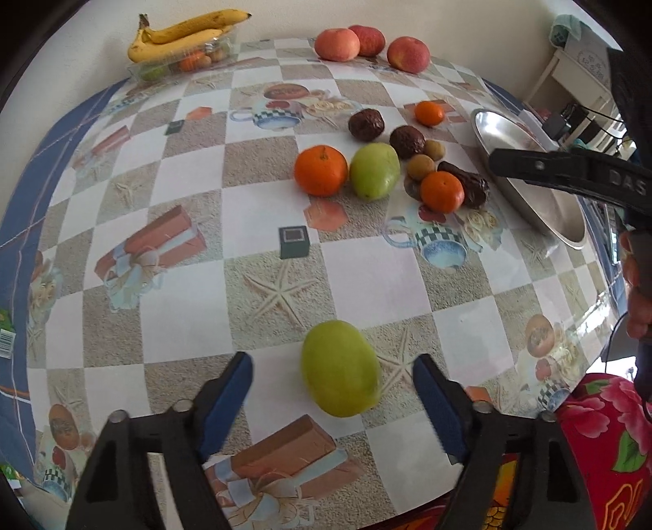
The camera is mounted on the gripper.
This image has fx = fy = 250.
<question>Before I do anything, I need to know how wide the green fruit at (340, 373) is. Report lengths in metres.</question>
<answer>0.037</answer>
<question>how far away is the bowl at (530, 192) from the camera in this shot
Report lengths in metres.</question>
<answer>0.239</answer>
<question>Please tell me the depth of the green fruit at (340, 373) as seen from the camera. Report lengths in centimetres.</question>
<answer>10.7</answer>
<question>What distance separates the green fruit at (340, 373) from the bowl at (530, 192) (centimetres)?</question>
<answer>33.9</answer>
